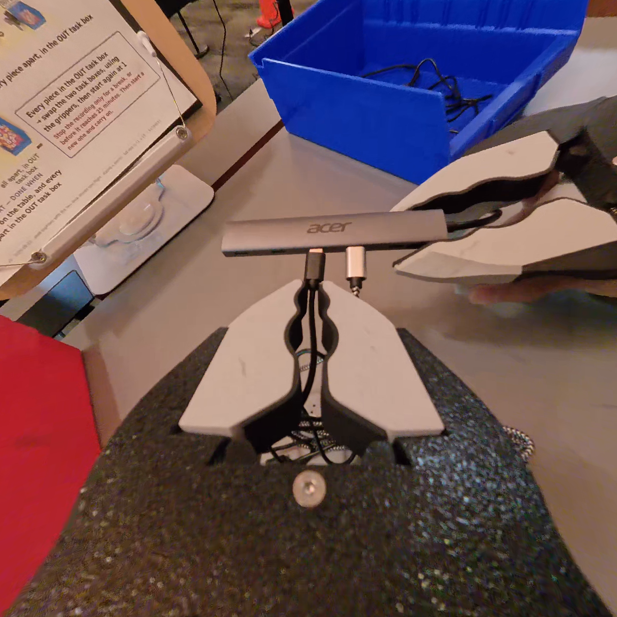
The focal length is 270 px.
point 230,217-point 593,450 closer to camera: point 593,450
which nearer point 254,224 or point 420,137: point 254,224
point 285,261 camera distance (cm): 30.9
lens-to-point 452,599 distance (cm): 3.8
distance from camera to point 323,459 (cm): 21.0
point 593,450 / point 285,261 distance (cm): 28.8
